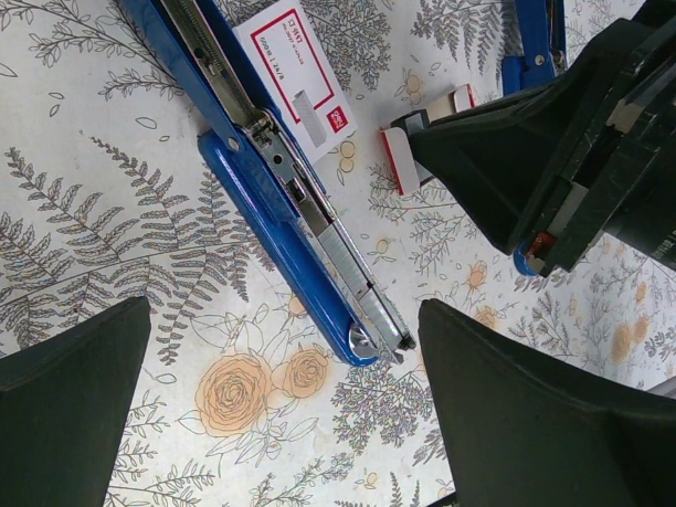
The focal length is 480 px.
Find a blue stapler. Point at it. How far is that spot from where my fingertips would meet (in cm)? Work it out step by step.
Where the fingertips would meet: at (284, 306), depth ≈ 14.9 cm
Blue stapler: at (255, 159), depth ≈ 18.6 cm
Ahead = object depth − fingertip depth = 18.6 − 14.9 = 3.7 cm
Right of the fingertips ≈ -1.2 cm
Down from the fingertips ≈ -5.3 cm
Total distance = √(ahead² + right² + down²) = √(3.7² + (-1.2)² + (-5.3)²) = 6.6 cm
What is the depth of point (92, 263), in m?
0.18
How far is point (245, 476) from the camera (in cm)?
23.4
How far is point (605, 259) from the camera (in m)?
0.41
